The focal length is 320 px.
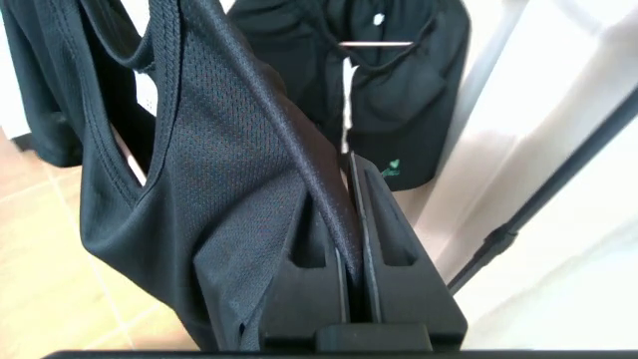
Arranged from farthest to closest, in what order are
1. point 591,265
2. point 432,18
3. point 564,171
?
1. point 591,265
2. point 432,18
3. point 564,171

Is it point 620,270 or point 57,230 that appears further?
point 57,230

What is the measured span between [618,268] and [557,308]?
0.604ft

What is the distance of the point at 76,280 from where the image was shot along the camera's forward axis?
1126mm

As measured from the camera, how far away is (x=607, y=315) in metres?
0.625

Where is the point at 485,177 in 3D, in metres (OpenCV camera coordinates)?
(0.393, -0.008, 0.751)

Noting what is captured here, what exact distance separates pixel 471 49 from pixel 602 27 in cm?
18.3

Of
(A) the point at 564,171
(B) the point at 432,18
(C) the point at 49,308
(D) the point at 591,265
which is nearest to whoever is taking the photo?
(A) the point at 564,171

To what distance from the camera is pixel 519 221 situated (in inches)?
17.61

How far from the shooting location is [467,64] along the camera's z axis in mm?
607

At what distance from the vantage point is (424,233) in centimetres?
94.8

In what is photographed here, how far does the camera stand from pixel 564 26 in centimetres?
48.3

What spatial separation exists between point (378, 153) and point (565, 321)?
1.833 ft

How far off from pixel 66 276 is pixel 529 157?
145.6cm

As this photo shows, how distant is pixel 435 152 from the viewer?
2.500 ft

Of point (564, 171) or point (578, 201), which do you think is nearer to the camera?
point (564, 171)

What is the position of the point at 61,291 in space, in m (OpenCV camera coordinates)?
(-0.888, 0.384, 1.094)

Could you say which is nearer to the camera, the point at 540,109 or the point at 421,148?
the point at 540,109

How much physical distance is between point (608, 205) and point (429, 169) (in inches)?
13.58

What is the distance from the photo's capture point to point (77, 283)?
1.119 metres

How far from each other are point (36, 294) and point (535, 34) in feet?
5.105

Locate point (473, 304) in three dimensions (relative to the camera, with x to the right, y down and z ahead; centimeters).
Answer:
(47.1, 37.8, 97.4)

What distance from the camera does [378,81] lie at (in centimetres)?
55.1
